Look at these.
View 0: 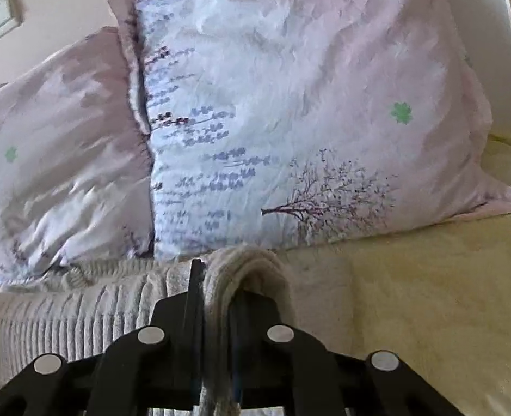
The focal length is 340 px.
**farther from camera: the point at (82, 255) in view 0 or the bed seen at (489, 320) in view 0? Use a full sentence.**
When the point at (82, 255) in view 0 and the bed seen at (489, 320) in view 0 are compared by camera distance, the farther is the point at (82, 255) in view 0.

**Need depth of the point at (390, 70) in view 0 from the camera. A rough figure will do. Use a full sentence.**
The depth of the point at (390, 70) in view 0 is 12 inches.

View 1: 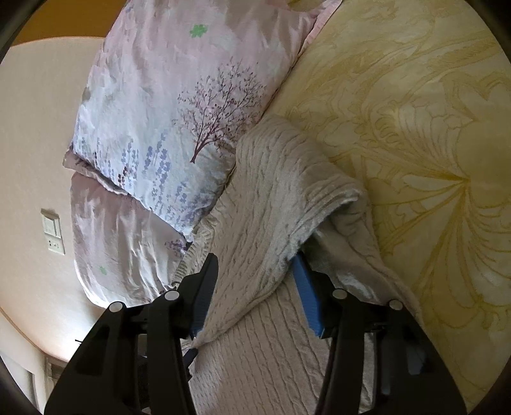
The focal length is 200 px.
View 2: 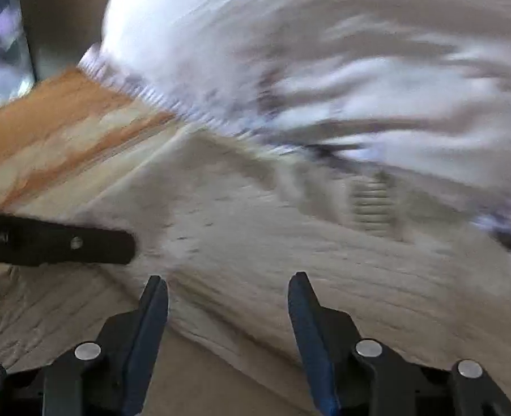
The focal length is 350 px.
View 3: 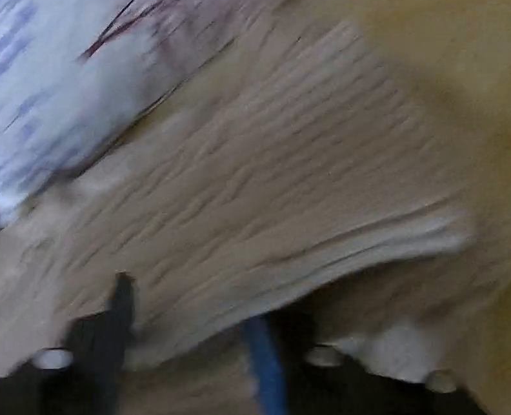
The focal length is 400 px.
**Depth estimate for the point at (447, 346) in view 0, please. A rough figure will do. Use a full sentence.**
The point at (447, 346) in view 0 sits 9 inches from the camera.

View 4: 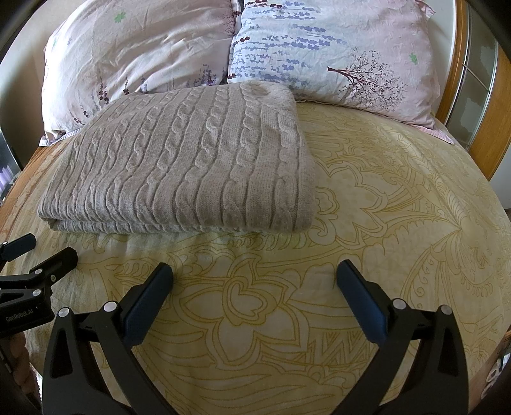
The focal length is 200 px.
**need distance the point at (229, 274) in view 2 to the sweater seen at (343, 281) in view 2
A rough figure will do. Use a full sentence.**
The point at (229, 274) in view 2 and the sweater seen at (343, 281) in view 2 are 3 inches apart.

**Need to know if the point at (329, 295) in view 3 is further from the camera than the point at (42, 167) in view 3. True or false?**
False.

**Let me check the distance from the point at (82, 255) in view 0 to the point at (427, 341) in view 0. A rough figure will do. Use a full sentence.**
The 3D distance between the point at (82, 255) in view 0 and the point at (427, 341) in view 0 comes to 17 inches.

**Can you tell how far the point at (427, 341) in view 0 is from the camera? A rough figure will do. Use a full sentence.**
Looking through the camera, the point at (427, 341) in view 0 is about 9 inches away.

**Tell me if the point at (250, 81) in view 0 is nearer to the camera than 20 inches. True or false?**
True.

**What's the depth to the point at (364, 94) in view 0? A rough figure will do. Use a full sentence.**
The camera is separated from the point at (364, 94) in view 0 by 12 inches.

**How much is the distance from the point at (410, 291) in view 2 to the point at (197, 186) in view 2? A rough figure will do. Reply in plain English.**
Straight-line distance, the point at (410, 291) in view 2 to the point at (197, 186) in view 2: 7 inches.

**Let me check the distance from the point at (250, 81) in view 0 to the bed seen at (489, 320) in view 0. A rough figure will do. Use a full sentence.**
A string stretched from the point at (250, 81) in view 0 to the bed seen at (489, 320) in view 0 would measure 13 inches.

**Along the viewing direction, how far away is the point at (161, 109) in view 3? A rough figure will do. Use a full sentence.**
The z-distance from the camera to the point at (161, 109) in view 3 is 9 inches.

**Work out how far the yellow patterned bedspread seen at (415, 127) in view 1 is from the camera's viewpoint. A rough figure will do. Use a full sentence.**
Relative to the camera, the yellow patterned bedspread seen at (415, 127) in view 1 sits at a depth of 3 inches.

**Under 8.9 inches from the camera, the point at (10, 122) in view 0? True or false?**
False.

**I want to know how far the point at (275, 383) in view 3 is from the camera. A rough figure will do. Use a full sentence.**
From the lens, the point at (275, 383) in view 3 is about 3 inches away.

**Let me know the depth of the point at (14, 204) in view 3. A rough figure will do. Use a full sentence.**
From the lens, the point at (14, 204) in view 3 is about 10 inches away.

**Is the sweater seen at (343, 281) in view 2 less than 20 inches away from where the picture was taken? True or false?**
True.

